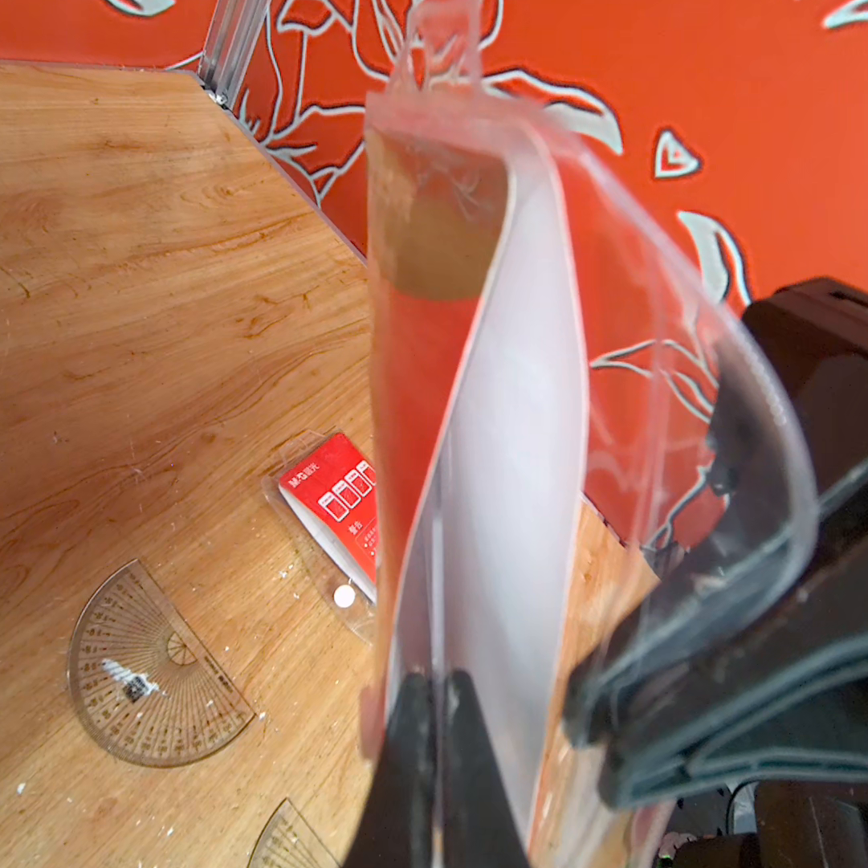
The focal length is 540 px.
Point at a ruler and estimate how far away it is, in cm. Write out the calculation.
Position in the image: (162, 707)
Endpoints: (84, 609), (199, 758)
Size in pixels = √((199 - 84)² + (758 - 609)²) = 188 px
True size ≈ 8.6 cm
Depth = focal length × true size / size in pixels = 540 × 8.6 / 188 = 24.7 cm
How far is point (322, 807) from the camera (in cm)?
27.0
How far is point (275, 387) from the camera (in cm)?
40.4
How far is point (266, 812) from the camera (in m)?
0.256
